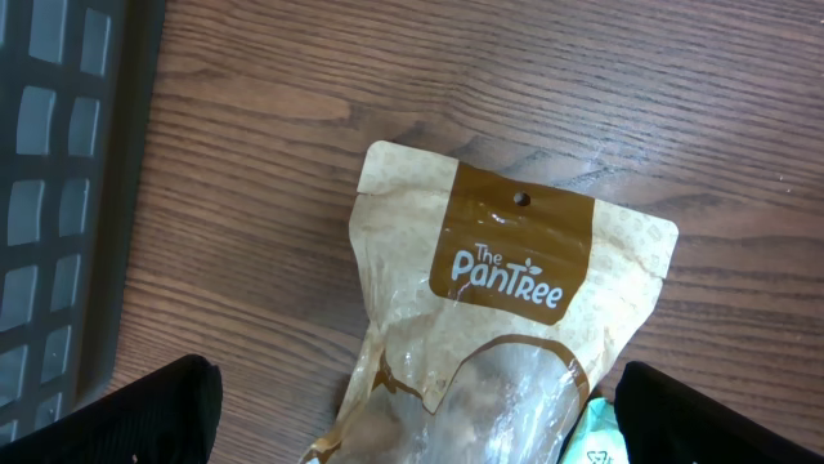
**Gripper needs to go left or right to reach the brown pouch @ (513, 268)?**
right

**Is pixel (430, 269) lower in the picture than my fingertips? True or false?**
false

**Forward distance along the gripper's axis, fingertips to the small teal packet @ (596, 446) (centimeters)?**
6.5 cm

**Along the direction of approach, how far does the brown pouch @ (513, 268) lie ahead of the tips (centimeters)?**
8.6 cm

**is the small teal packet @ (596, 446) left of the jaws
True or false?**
false

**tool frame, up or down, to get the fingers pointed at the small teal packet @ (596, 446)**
down

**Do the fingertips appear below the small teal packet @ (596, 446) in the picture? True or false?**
false

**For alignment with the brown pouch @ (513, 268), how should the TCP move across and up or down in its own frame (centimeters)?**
right by 4.4 cm, then down by 2.2 cm

